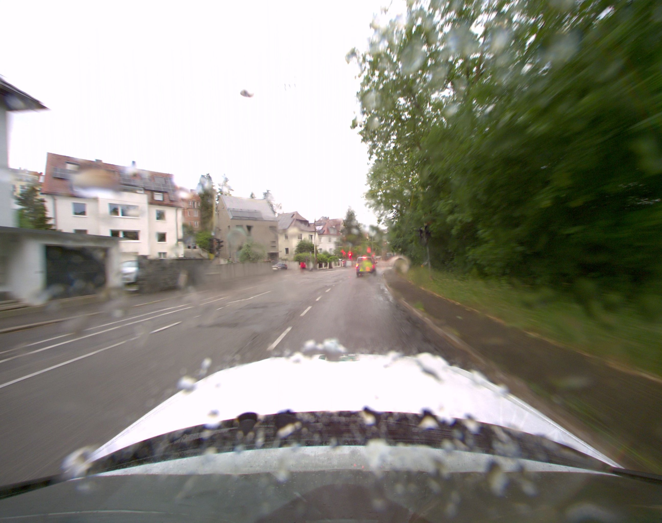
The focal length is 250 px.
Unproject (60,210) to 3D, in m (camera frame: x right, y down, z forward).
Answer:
(-30.73, -5.43, 27.62)

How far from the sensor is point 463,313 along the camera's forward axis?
6181 millimetres

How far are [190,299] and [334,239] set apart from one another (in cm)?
6149

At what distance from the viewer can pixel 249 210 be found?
138ft

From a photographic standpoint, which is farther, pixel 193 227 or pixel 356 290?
pixel 193 227

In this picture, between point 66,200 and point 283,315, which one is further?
point 66,200

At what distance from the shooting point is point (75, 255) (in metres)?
10.7

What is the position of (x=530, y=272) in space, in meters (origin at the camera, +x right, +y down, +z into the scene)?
(6.61, 0.42, 8.43)

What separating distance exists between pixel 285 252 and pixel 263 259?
1189 centimetres

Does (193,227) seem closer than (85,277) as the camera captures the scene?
No

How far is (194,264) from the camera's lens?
1592 cm

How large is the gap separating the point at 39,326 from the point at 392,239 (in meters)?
21.2

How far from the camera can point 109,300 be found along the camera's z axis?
34.3ft

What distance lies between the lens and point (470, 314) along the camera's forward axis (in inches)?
243

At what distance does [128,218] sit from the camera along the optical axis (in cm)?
3045

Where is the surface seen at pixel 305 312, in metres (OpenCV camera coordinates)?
(-0.90, 1.56, 7.40)

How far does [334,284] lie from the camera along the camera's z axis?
16.4m

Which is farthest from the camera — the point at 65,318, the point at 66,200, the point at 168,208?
the point at 168,208

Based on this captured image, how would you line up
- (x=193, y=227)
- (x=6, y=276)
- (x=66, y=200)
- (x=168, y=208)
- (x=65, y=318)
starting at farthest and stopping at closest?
(x=193, y=227), (x=168, y=208), (x=66, y=200), (x=6, y=276), (x=65, y=318)

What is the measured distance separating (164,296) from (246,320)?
771 cm

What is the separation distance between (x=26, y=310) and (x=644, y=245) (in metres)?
16.1

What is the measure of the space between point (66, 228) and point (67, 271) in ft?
86.2

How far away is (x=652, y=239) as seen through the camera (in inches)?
160
